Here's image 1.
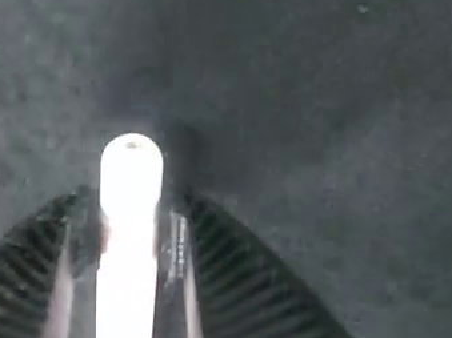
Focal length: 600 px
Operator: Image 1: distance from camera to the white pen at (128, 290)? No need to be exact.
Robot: 13 cm, roughly.
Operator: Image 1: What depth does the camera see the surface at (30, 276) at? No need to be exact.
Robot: 10 cm from the camera.
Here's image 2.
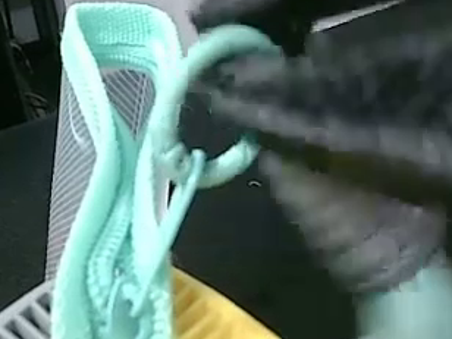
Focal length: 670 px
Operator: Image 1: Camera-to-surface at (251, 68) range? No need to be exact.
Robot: Around 12 cm.
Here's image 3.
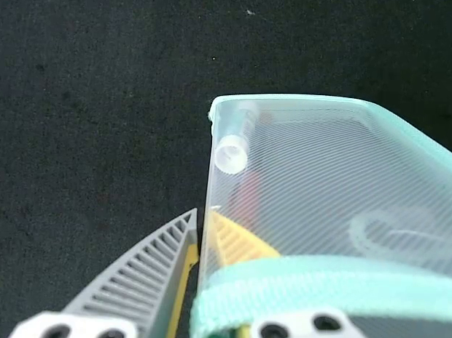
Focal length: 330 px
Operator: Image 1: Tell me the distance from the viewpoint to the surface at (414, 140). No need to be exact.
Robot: Close to 13 cm.
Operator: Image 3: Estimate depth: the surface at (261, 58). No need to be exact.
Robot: About 23 cm from the camera.
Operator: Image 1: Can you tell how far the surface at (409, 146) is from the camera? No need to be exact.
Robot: It's about 13 cm away.
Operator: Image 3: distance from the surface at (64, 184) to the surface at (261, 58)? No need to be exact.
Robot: My estimate is 17 cm.
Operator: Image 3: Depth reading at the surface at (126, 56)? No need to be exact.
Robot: That's 23 cm.
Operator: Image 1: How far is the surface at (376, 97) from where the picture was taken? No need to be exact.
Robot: That's 12 cm.
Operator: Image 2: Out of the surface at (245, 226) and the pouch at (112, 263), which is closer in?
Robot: The pouch at (112, 263) is closer to the camera.
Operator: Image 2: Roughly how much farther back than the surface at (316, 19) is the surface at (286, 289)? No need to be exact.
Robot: It's 25 cm farther away.
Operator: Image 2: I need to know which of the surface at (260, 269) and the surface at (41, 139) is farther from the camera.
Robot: The surface at (41, 139) is deeper.
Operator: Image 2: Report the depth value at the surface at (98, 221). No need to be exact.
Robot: The surface at (98, 221) sits about 11 cm away.
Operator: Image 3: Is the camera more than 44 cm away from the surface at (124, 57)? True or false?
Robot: false
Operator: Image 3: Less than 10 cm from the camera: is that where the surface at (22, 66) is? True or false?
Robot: false
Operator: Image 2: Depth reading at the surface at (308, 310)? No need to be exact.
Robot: The camera is 35 cm from the surface at (308, 310).
